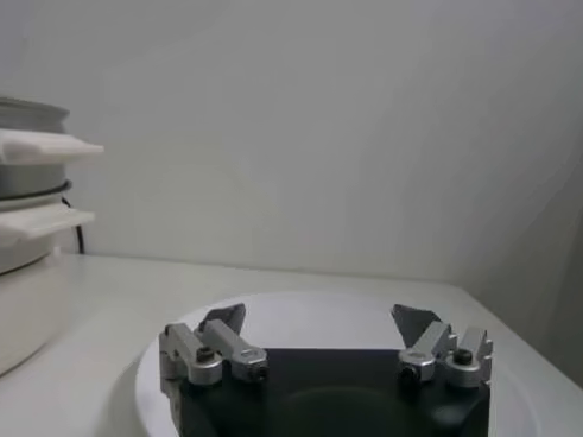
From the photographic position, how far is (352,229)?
0.639 m

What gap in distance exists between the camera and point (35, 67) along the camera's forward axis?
60.2cm

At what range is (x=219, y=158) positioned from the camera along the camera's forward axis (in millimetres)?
620

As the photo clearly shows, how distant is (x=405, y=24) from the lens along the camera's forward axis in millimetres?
573

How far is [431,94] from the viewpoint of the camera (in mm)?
594

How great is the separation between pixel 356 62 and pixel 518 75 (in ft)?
0.820

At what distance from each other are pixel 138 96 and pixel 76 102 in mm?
97

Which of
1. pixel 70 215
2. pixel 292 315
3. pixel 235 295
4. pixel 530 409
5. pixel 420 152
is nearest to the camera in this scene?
pixel 530 409

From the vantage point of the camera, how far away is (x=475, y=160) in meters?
0.613

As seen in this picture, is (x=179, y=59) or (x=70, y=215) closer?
(x=70, y=215)

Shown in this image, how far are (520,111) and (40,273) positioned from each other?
66.7 cm

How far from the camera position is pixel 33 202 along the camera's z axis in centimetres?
32.0

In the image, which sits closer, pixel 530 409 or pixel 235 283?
pixel 530 409

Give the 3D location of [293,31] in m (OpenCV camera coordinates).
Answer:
(0.004, -0.279, 0.580)

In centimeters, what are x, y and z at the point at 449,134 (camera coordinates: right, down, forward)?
(24.9, -13.2, 60.5)

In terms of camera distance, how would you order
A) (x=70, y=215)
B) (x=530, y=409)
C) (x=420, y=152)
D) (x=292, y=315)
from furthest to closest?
(x=420, y=152)
(x=292, y=315)
(x=70, y=215)
(x=530, y=409)

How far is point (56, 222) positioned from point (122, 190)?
0.333m

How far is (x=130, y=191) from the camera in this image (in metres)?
0.634

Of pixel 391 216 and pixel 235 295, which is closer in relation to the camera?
pixel 235 295

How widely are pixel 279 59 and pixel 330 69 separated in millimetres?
79

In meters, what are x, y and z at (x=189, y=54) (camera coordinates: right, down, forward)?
(-0.155, -0.249, 0.593)

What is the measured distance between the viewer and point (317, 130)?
0.609m

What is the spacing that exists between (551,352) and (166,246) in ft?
2.302
